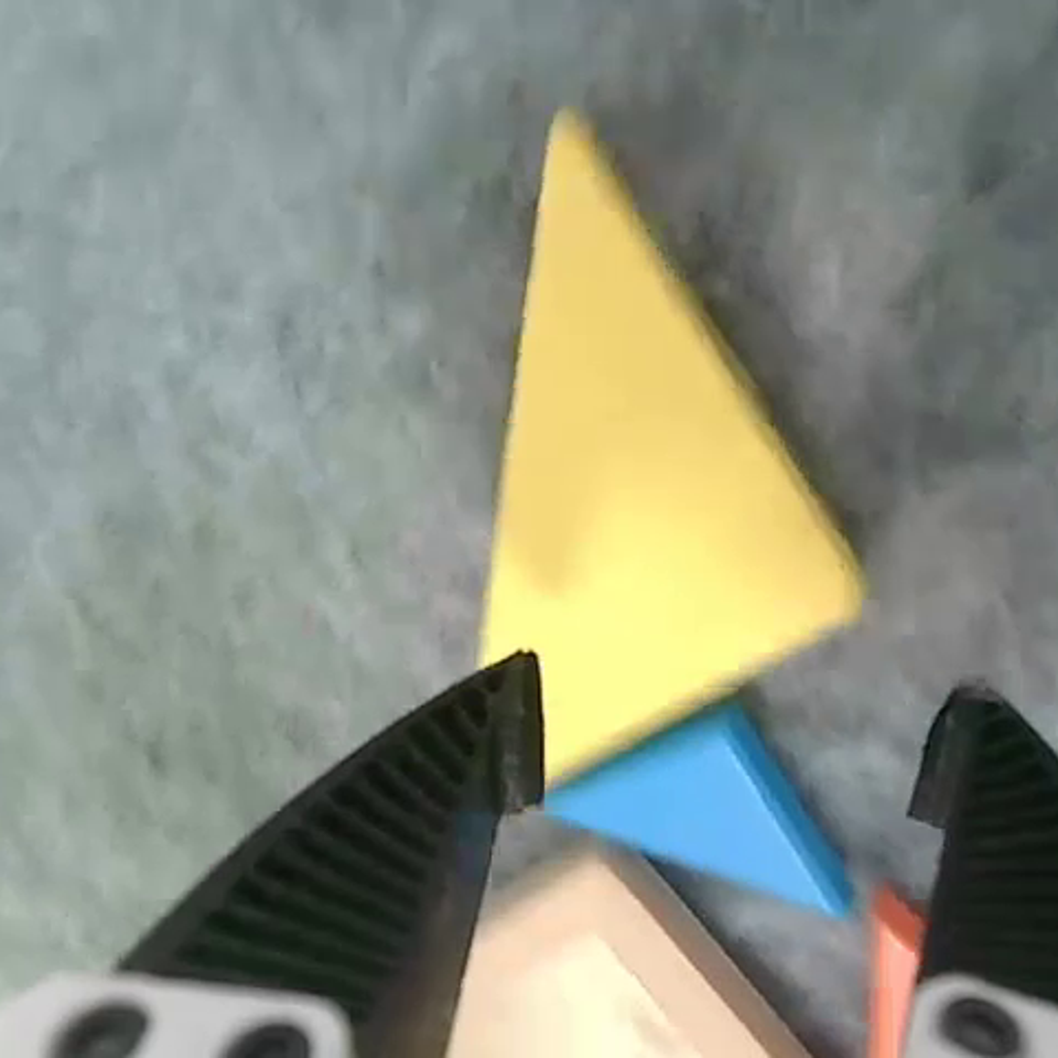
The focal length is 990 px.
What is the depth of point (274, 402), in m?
0.150
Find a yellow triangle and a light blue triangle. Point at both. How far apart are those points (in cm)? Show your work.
Yellow triangle: at (668, 552), depth ~ 12.9 cm
Light blue triangle: at (702, 799), depth ~ 13.9 cm
Difference across the image ~ 3.5 cm
Depth difference = 13.9 - 12.9 = 1.0 cm
Distance = sqrt(difference across the image**2 + depth difference**2) = sqrt(3.5**2 + 1.0**2) = 3.6 cm
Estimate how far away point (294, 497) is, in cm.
15.3
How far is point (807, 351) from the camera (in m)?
0.125
